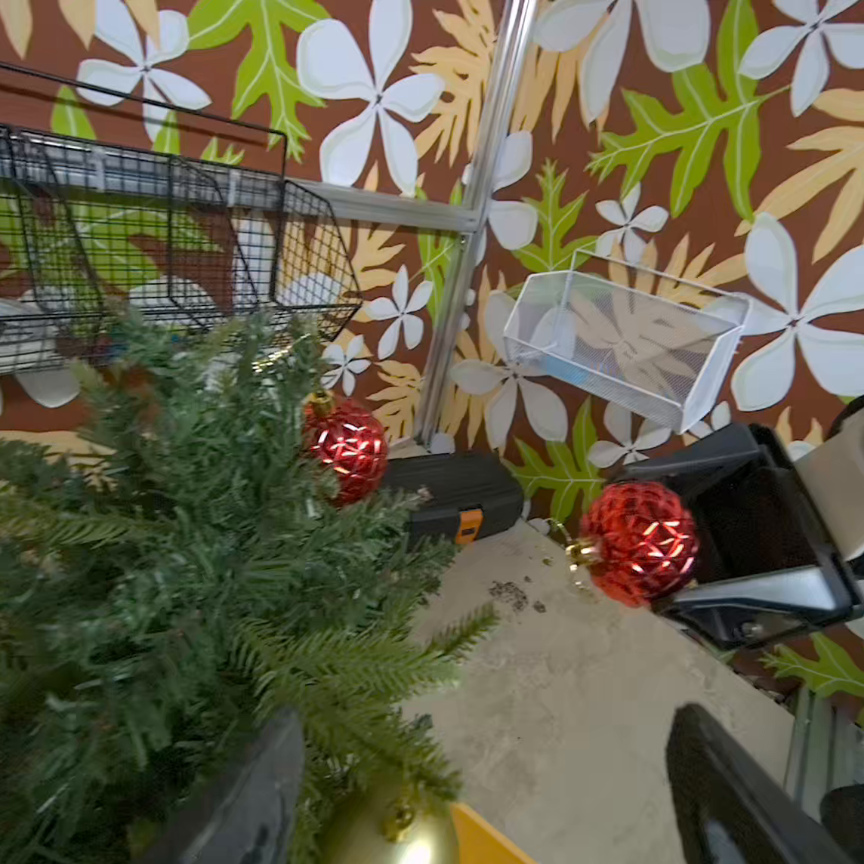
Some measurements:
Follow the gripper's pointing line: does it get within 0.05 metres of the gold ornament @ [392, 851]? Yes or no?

no

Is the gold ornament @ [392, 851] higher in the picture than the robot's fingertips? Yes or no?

no

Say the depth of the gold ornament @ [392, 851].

0.184 metres

